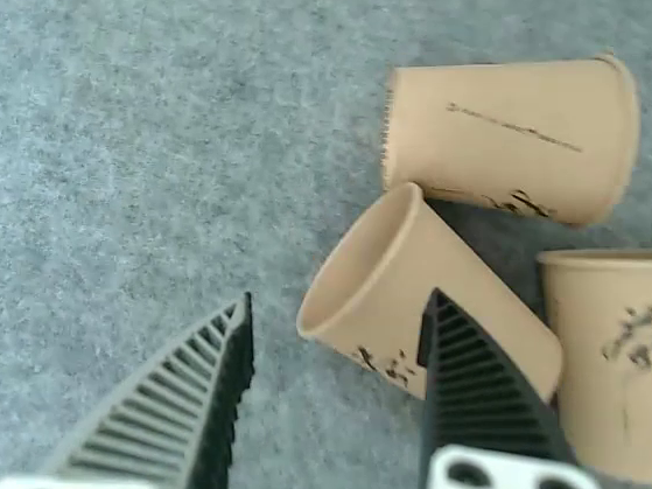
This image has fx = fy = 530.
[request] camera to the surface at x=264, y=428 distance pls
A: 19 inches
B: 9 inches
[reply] B
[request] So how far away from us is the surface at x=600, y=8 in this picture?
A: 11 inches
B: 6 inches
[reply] A
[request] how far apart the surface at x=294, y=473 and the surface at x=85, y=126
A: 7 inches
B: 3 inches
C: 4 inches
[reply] A
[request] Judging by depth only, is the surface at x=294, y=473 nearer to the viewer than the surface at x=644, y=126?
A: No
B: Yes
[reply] B
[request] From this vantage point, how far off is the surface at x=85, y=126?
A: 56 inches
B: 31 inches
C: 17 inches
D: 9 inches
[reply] D
